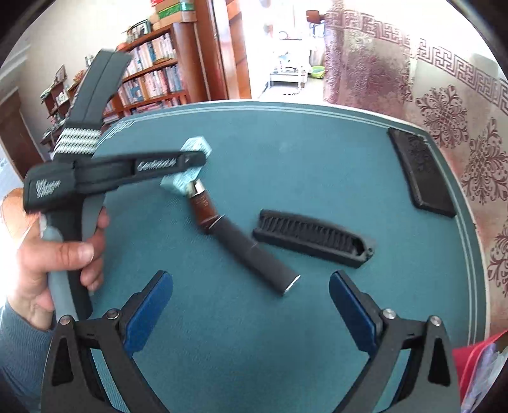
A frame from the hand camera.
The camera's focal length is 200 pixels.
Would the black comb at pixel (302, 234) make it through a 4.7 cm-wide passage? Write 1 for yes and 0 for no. 1
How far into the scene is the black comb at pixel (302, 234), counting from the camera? Estimated at 143 mm.
